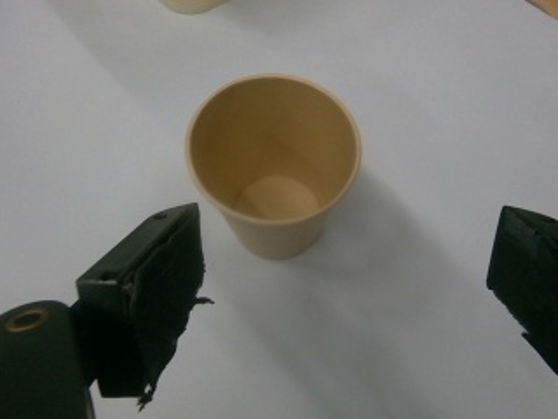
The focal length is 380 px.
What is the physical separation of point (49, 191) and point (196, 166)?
0.13 m

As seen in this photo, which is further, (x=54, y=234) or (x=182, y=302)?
(x=54, y=234)

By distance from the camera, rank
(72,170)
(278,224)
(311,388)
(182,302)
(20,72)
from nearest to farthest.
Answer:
1. (182,302)
2. (278,224)
3. (311,388)
4. (72,170)
5. (20,72)

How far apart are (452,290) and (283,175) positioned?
122mm

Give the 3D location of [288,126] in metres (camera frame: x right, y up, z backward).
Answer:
(0.005, 0.043, -0.199)

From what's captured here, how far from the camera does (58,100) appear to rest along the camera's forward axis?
27.1 centimetres

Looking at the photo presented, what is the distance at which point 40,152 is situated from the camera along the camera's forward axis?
0.833ft

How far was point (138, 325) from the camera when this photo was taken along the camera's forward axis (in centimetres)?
6.8

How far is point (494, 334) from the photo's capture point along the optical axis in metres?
0.20

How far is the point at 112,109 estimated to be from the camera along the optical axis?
26.7cm

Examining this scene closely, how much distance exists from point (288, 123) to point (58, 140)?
6.31 inches

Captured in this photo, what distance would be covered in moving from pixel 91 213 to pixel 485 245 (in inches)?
9.39

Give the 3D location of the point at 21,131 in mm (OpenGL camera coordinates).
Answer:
(-168, 51, -261)

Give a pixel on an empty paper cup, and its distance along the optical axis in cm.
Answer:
(276, 164), 23.0 cm

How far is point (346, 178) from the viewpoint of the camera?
166 millimetres

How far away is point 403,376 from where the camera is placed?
0.633 ft

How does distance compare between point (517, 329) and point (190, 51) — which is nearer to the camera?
point (517, 329)

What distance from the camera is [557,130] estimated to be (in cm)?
25.5
